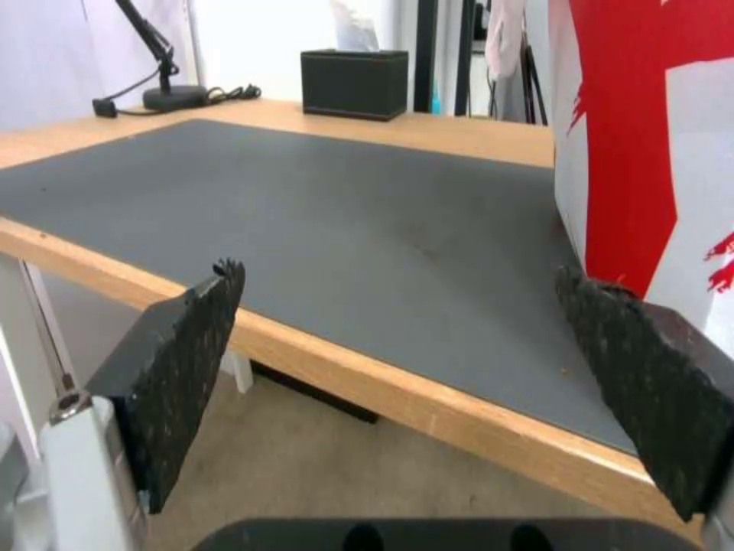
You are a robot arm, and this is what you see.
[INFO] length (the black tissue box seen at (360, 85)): 22.5 centimetres
